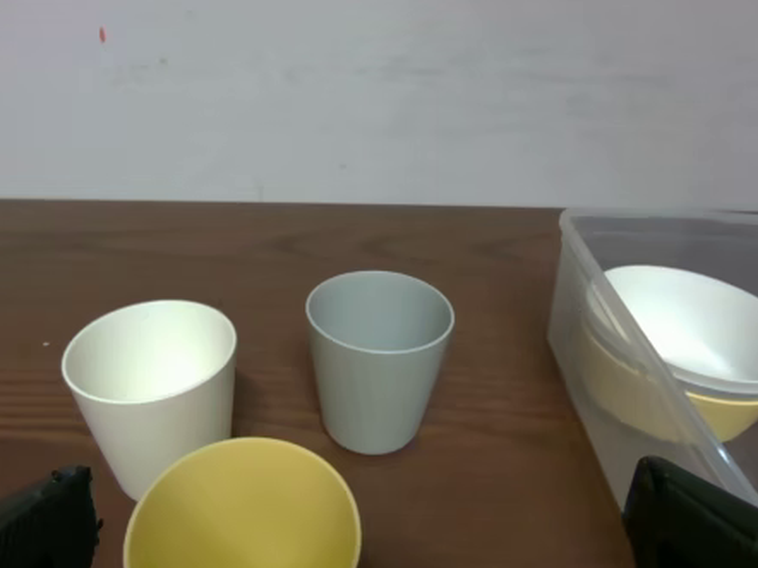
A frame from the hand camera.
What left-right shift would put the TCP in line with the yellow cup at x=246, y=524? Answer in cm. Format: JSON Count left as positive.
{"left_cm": 4.2}
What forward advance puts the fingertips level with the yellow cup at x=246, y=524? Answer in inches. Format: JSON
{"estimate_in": 3.6}
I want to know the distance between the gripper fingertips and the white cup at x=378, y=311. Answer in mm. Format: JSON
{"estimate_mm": 234}
